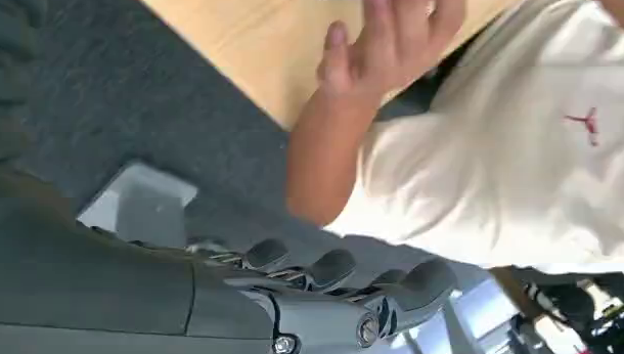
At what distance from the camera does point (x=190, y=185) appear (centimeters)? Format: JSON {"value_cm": 152.0}
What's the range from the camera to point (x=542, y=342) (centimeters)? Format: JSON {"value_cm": 153.8}
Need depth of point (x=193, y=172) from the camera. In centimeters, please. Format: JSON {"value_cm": 152.9}
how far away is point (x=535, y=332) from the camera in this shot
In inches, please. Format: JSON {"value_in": 62.5}
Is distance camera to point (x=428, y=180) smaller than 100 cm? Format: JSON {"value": true}
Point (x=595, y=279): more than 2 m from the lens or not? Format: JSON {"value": false}
